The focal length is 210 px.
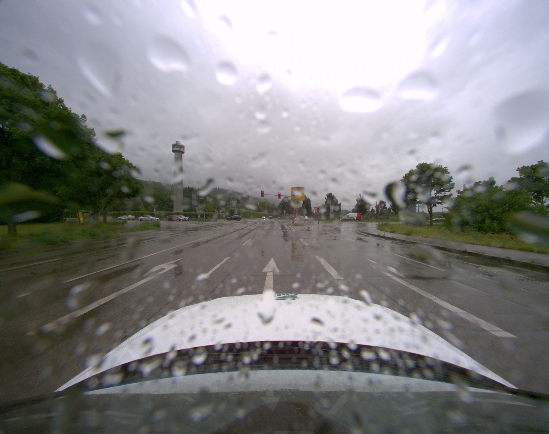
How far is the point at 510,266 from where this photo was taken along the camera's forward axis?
6.97m

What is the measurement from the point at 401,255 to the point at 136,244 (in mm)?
13353

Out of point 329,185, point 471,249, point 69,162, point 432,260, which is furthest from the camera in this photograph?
point 329,185

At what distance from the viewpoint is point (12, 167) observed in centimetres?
1548

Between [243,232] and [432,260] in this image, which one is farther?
[243,232]

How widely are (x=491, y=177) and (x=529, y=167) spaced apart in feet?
27.1

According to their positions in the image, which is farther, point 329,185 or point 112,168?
point 329,185

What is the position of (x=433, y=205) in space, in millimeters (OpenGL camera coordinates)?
(23618, 1500, -31329)

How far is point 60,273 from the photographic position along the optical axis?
5.67 m

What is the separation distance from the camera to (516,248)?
882 centimetres

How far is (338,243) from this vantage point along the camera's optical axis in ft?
38.3

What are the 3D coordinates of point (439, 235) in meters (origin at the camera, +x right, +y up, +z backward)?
(11.17, -1.32, -14.21)

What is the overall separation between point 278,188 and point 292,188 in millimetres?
2815

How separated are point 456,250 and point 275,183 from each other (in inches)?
1292

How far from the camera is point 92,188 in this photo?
20.7m

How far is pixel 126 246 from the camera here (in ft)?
34.6

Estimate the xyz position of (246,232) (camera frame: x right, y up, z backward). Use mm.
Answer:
(-2879, -1475, -18260)

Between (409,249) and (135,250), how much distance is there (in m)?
12.7

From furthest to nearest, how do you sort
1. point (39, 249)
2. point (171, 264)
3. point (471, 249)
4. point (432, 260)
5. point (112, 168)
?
point (112, 168)
point (39, 249)
point (471, 249)
point (432, 260)
point (171, 264)

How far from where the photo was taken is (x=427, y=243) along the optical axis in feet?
37.1

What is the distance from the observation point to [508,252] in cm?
825

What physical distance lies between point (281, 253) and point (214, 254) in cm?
267

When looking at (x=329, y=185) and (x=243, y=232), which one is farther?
(x=329, y=185)
